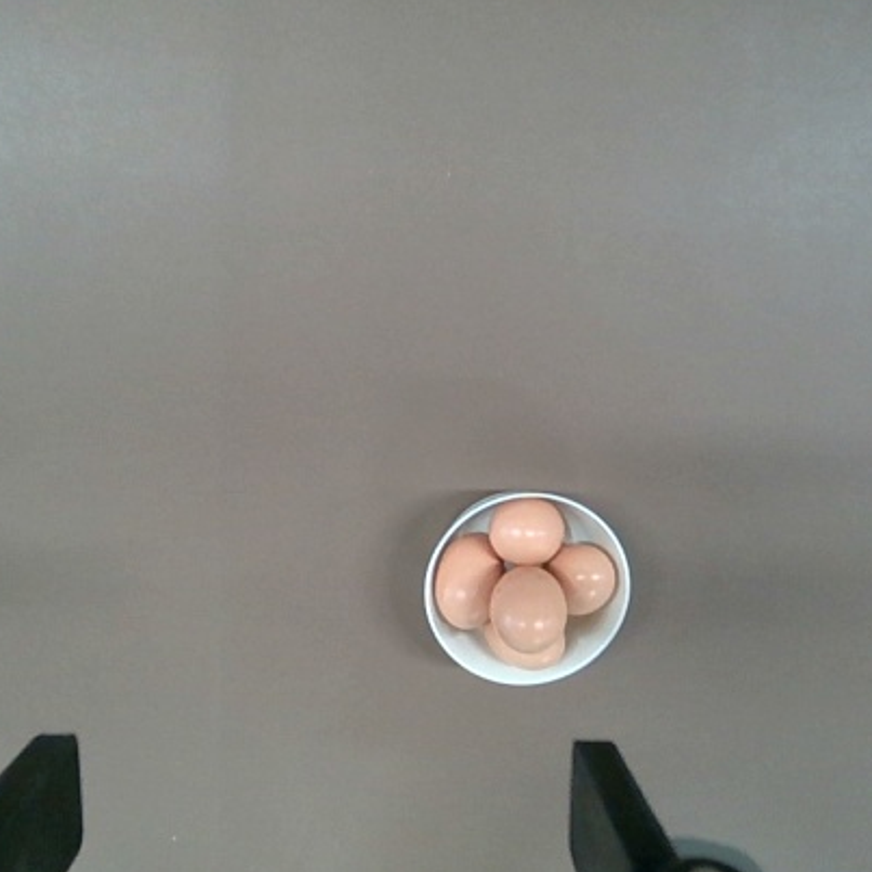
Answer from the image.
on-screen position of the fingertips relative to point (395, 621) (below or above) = below
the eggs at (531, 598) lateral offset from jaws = right: 9.0 centimeters
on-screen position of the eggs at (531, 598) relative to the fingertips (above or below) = above
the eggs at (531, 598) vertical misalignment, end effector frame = down: 5.1 centimeters
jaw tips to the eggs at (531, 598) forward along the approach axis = 28.2 centimeters
